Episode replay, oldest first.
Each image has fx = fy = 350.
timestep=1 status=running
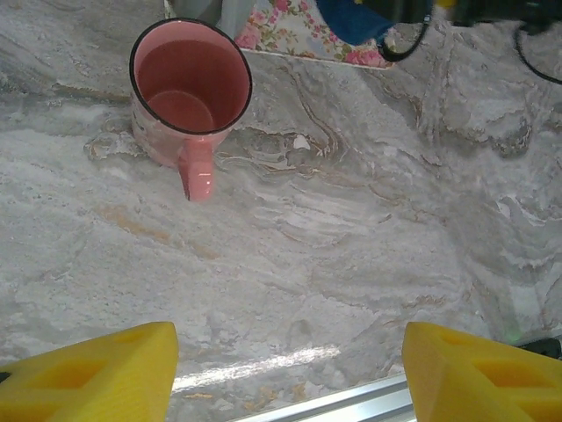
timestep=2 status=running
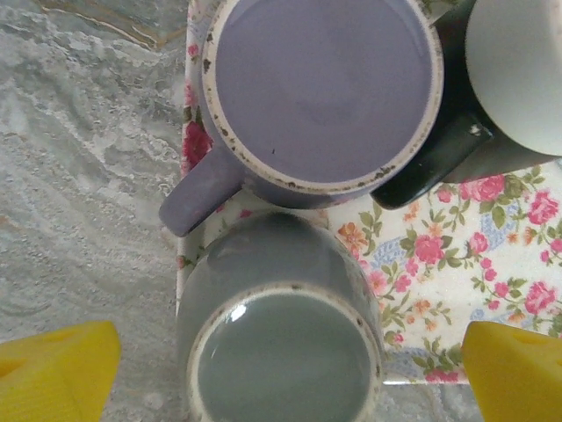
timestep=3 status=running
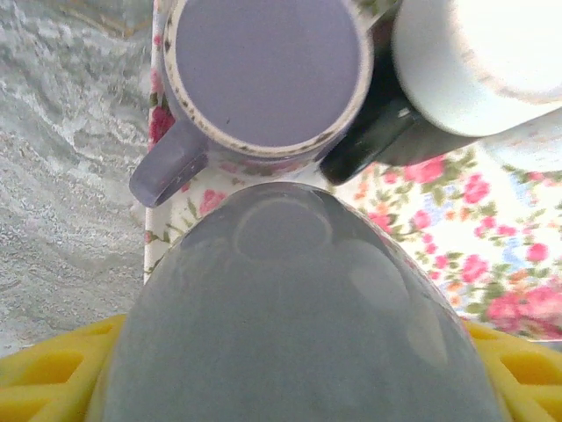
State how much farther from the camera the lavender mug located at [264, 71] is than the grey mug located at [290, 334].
Approximately 65 mm.
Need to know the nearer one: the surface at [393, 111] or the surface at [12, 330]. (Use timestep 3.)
I'd say the surface at [393, 111].
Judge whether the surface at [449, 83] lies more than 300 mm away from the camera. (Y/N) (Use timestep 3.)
N
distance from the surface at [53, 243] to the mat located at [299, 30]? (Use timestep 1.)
Approximately 356 mm.
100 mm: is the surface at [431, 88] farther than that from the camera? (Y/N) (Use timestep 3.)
Y
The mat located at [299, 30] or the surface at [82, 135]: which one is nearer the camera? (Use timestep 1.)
The surface at [82, 135] is closer.
